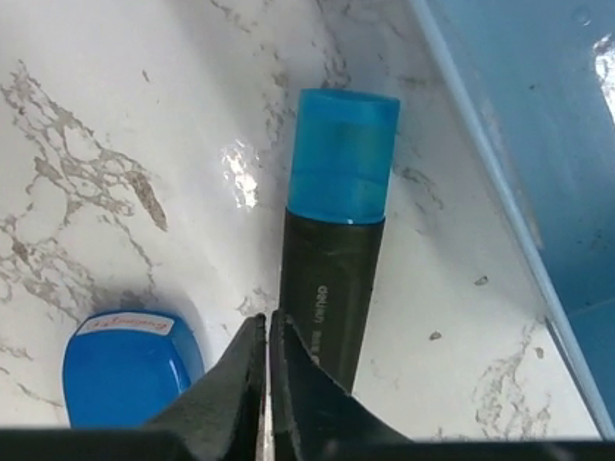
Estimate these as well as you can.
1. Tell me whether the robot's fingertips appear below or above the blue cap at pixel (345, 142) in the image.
below
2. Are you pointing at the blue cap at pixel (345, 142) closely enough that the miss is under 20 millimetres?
no
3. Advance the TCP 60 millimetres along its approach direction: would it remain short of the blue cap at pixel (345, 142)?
no
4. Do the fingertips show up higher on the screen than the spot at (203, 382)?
yes
